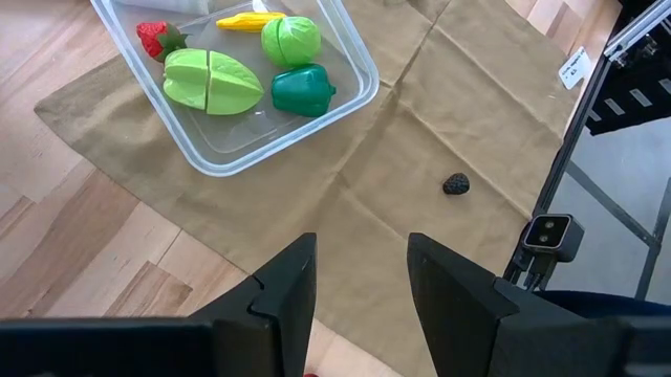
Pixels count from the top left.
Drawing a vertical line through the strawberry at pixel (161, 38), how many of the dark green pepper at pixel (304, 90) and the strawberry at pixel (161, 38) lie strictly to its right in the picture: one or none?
one
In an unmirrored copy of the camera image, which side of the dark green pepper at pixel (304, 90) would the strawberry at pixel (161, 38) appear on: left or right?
left
